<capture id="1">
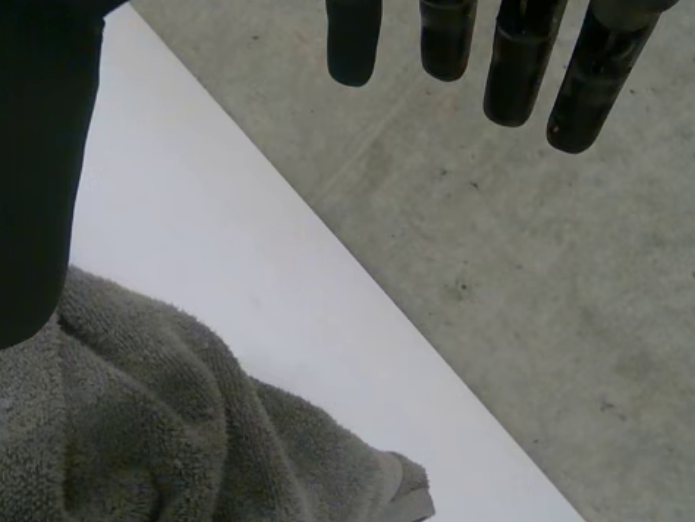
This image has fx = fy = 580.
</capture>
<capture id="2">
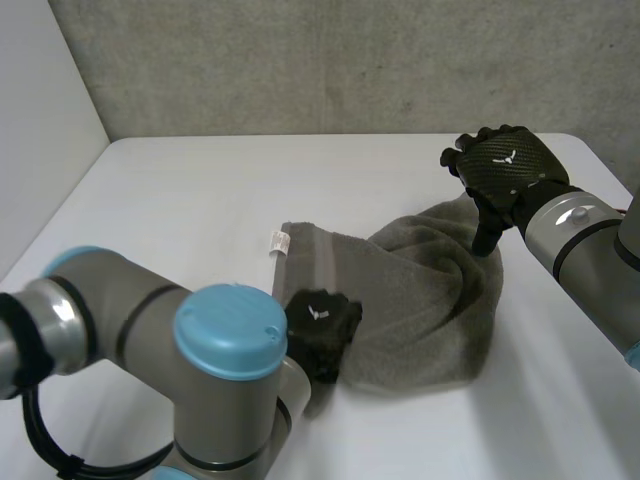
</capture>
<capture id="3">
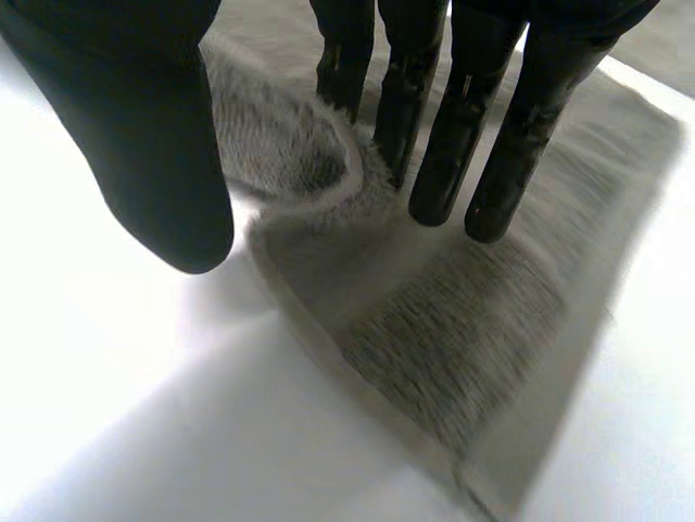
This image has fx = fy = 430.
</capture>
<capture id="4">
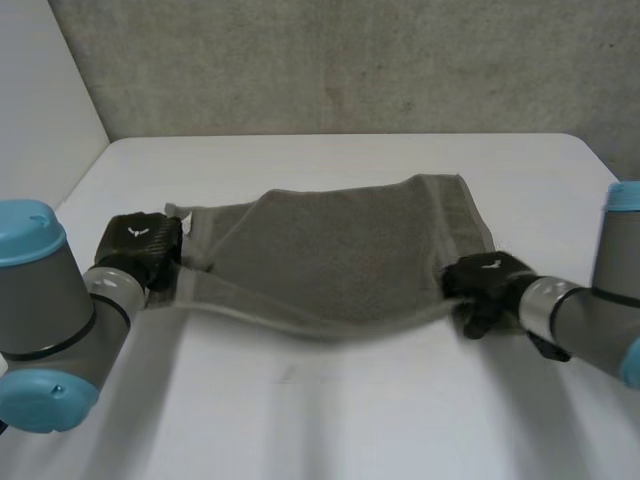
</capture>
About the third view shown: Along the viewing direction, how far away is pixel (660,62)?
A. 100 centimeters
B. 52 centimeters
B
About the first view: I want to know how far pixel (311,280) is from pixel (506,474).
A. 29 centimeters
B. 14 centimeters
A
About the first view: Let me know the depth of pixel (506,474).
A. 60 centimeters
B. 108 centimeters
A
